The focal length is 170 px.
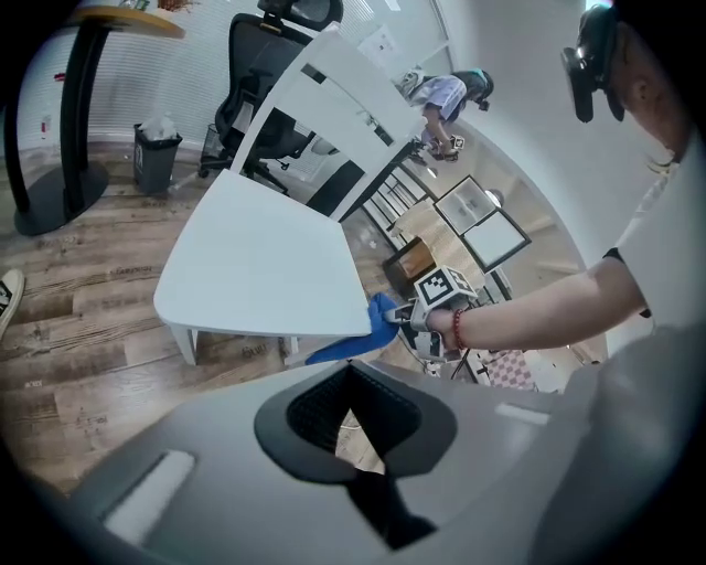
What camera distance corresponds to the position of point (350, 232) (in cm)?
172.4

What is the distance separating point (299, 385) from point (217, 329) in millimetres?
166

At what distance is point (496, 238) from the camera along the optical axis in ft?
3.437

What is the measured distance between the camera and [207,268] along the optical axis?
0.636ft

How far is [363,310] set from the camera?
38.5 cm

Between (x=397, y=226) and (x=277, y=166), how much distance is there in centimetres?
133.8

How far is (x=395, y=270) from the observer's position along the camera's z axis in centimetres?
189.2

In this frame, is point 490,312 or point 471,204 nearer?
point 490,312

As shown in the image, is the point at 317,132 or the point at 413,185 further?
the point at 413,185

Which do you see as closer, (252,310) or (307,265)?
(252,310)

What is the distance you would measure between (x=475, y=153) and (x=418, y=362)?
364.5 cm

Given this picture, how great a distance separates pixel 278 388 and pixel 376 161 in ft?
1.832

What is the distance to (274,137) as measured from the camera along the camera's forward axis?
0.650 metres

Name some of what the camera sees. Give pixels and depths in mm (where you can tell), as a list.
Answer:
- bin (158,155)
- seat (259,265): 262 mm
- cloth (382,333): 367 mm
- office chair (252,61)

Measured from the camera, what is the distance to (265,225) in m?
0.320

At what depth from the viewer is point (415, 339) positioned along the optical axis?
29.6 cm

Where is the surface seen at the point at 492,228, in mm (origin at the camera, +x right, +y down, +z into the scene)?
(1194, -414, 1086)

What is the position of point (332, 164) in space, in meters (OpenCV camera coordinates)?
(-0.178, -1.377, 1.773)
